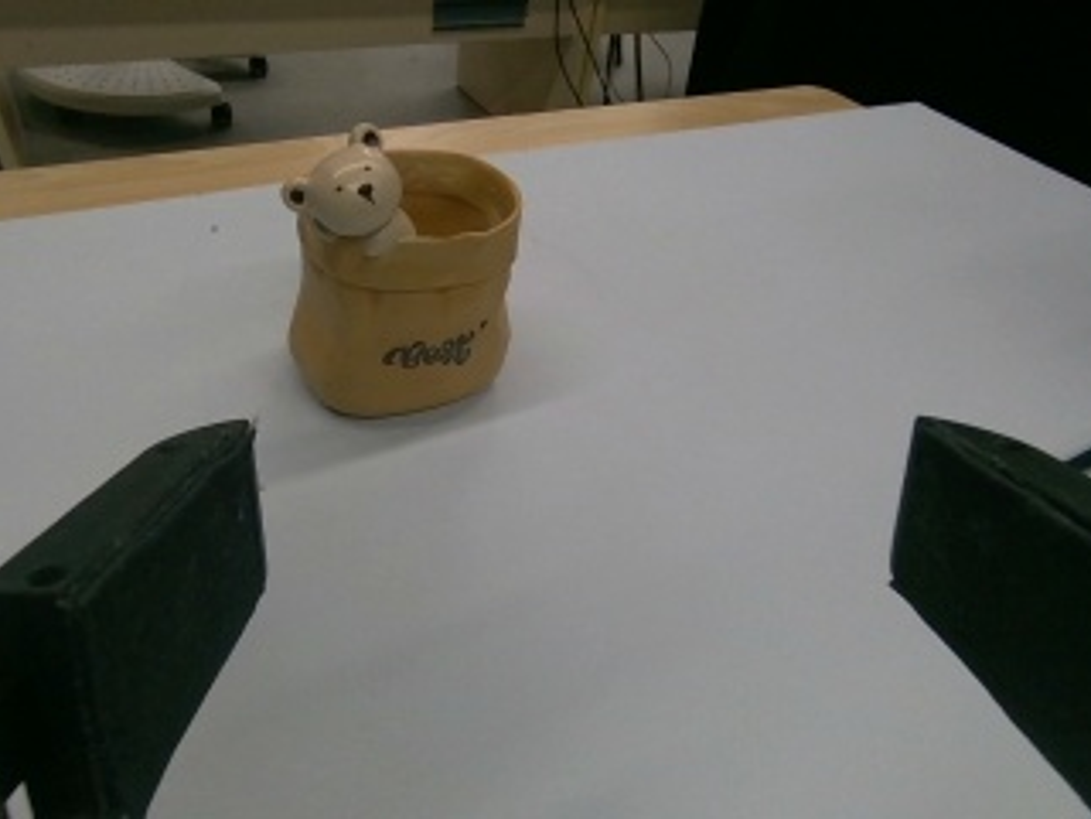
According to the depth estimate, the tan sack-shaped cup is 0.242 meters from the camera.
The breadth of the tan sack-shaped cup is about 0.072 meters.
